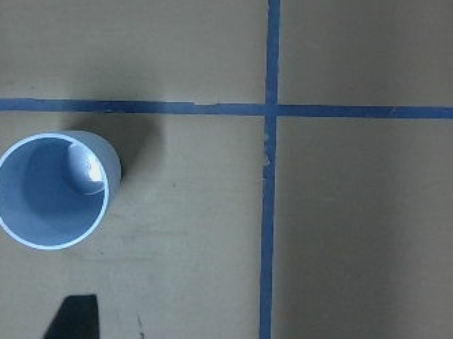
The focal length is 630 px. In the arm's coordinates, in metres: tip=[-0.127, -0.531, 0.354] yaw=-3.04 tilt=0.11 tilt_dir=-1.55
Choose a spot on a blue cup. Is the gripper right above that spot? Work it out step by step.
Blue cup: at (57, 177)
Going straight down, the gripper lands at: (252, 150)
Gap right in the picture ~ -0.162 m
Gap up in the picture ~ -0.019 m
Picture right, in the arm's axes = (cos(yaw), sin(yaw)) = (cos(-3.04), sin(-3.04)) = (-0.995, -0.101)
Picture up, in the arm's axes = (-sin(yaw), cos(yaw)) = (0.101, -0.995)
Move = gap right * picture right + gap up * picture up = -0.162 * (-0.995, -0.101) + (-0.019) * (0.101, -0.995) = (0.159, 0.035) m
Goal = tip + move = (-0.127, -0.531) + (0.159, 0.035) = (0.032, -0.496) m
Distance to move = sqrt(0.159**2 + 0.035**2) = 0.163 m
Lined up (within 0.02 m)? 0.163 >= 0.02, so no
